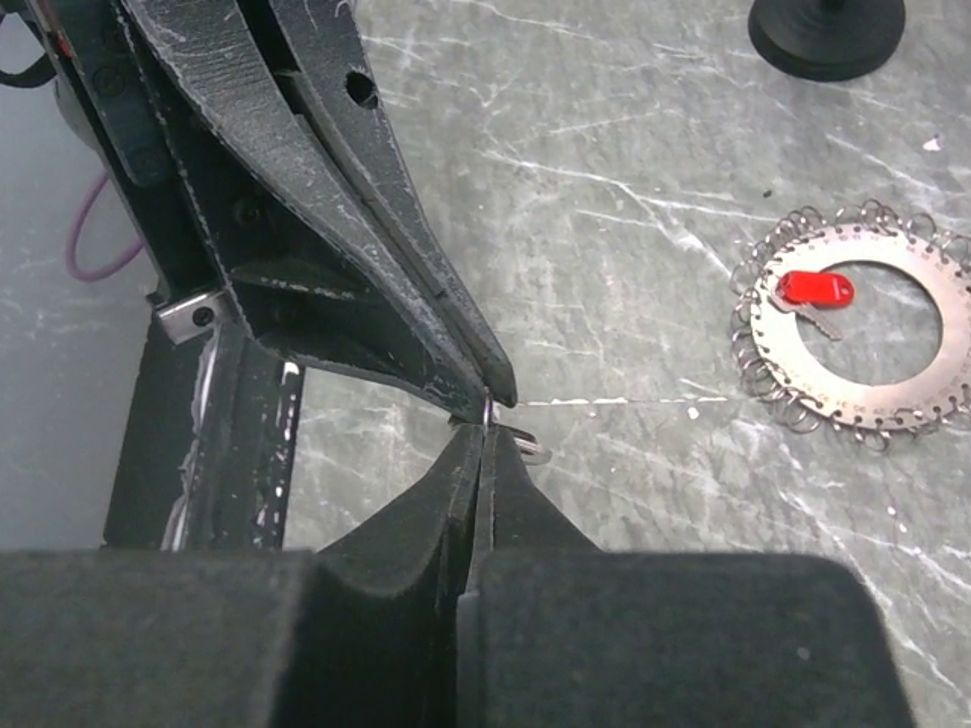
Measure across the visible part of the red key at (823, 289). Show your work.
Physical size ≈ 4.9 cm
Edges: (779, 289), (853, 289)
Size in pixels = 853 - 779 = 74 px
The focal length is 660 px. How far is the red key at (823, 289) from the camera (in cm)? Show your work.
Depth = focal length · physical size / size in pixels = 660 · 4.9 / 74 = 43.7 cm
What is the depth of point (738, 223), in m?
0.449
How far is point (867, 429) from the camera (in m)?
0.388
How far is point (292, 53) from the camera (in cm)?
14.7
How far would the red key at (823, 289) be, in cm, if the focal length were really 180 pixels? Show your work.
Depth = focal length · physical size / size in pixels = 180 · 4.9 / 74 = 11.9 cm
